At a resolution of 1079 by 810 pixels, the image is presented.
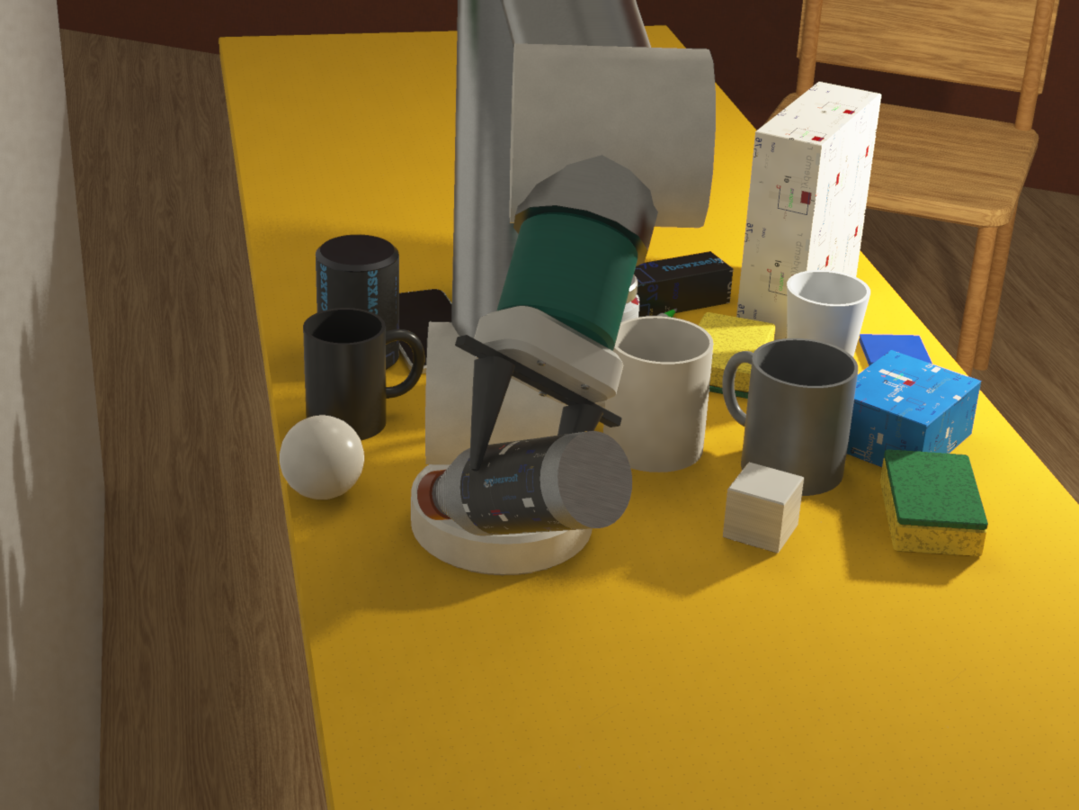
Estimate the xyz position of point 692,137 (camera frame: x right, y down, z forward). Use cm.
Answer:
(8.9, -15.5, 102.2)

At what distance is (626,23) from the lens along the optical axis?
108.2 cm

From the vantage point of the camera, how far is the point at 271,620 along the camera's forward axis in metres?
2.47

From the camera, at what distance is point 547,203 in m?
1.02

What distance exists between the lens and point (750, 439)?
1.45 metres

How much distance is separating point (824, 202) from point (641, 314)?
209mm

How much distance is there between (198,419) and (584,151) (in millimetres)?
2019

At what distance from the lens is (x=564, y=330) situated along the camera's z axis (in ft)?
3.29

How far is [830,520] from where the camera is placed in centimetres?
140.8

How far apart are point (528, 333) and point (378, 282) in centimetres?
57.8

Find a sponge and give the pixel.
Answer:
(932, 503)

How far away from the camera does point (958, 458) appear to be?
4.721ft

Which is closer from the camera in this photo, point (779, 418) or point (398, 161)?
point (779, 418)

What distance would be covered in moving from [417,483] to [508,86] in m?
0.32

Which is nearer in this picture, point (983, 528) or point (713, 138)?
point (713, 138)

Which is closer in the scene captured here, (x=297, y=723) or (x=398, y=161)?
(x=398, y=161)

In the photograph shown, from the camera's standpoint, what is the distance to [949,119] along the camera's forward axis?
3.01 m

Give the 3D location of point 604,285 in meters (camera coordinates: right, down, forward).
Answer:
(0.037, -0.068, 1.012)
